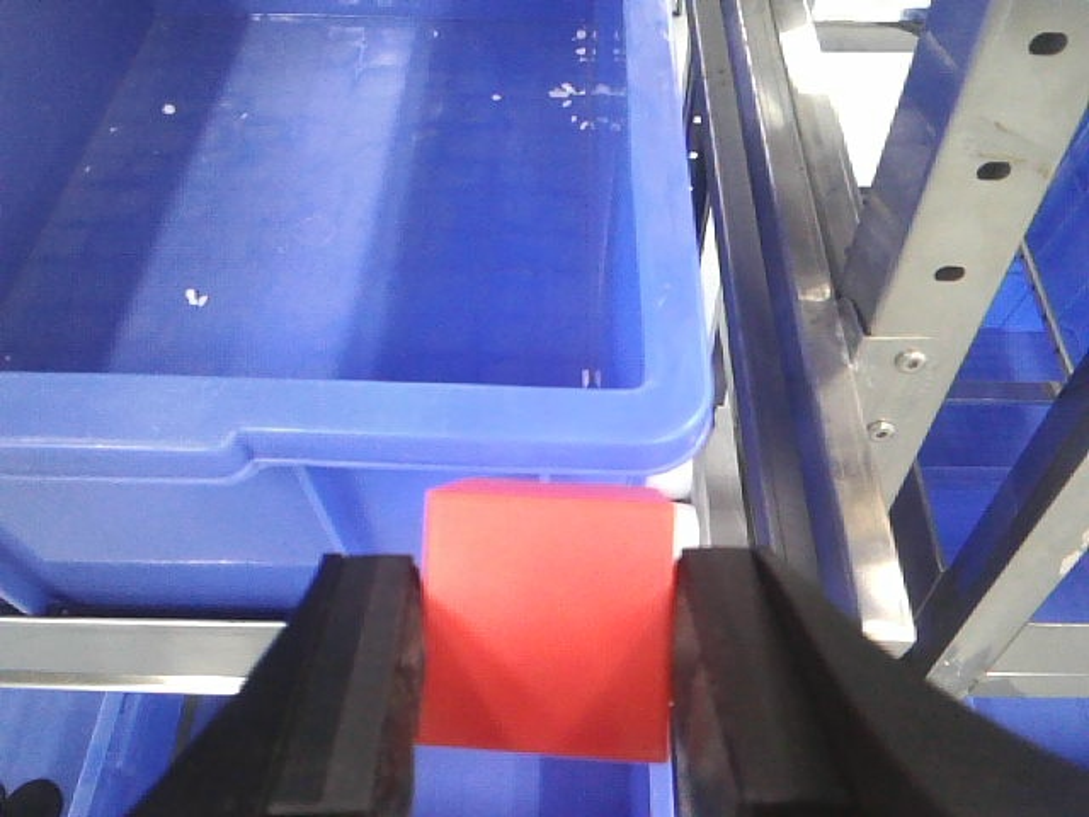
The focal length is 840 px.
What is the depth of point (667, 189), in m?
0.250
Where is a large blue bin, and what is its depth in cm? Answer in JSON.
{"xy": [342, 256], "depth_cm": 47.3}
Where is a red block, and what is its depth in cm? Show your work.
Location: (547, 577)
Opposite edges: (426, 616), (670, 623)
Apparent span = sqrt((670 - 426)^2 + (623 - 616)^2) = 244 px
Real span: about 3.1 cm
Depth = focal length * real span / apparent span = 840 * 3.1 / 244 = 10.7 cm
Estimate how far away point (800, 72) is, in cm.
56.4
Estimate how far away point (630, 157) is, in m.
0.266
